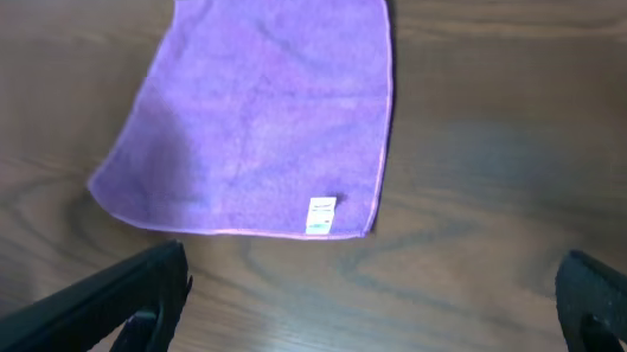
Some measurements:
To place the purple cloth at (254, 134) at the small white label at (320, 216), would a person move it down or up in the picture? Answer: down
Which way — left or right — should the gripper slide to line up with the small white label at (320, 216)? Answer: left
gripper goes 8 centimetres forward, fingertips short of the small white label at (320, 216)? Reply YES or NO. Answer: YES
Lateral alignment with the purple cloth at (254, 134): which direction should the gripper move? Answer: left
